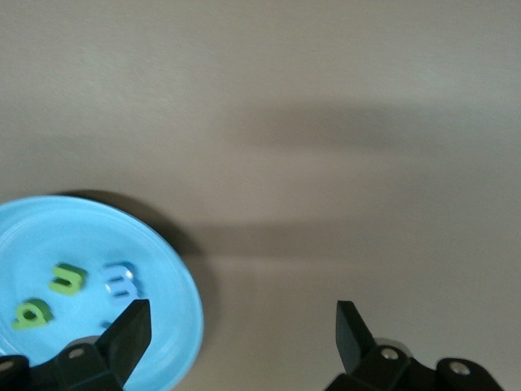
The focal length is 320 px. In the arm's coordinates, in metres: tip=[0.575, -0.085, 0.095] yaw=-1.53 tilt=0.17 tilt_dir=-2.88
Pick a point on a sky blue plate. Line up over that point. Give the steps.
Sky blue plate: at (50, 231)
Spot straight below the gripper: (245, 243)
Offset right in the image ≈ -0.154 m
Offset up in the image ≈ 0.018 m
Image right, in the arm's axes = (cos(yaw), sin(yaw)) = (cos(-1.53), sin(-1.53)) = (0.041, -0.999)
Image up, in the arm's axes = (-sin(yaw), cos(yaw)) = (0.999, 0.041)
Move = offset right · image right + offset up · image up = -0.154 · (0.041, -0.999) + 0.018 · (0.999, 0.041) = (0.012, 0.155) m
New position = tip + move = (0.575, -0.085) + (0.012, 0.155) = (0.587, 0.070) m
Distance to move = √(0.012² + 0.155²) = 0.155 m
Lined up already (within 0.02 m)? 0.155 ≥ 0.02, so no
